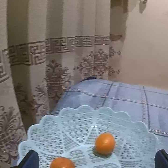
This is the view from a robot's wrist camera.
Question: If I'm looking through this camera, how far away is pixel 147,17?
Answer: The camera is 0.982 m from pixel 147,17.

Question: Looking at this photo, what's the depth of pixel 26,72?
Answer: Estimated at 0.305 m.

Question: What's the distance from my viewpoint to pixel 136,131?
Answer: 0.242 m.

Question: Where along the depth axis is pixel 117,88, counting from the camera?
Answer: Close to 0.518 m.

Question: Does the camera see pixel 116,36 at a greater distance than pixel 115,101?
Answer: Yes.

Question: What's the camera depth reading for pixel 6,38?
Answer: That's 0.204 m.

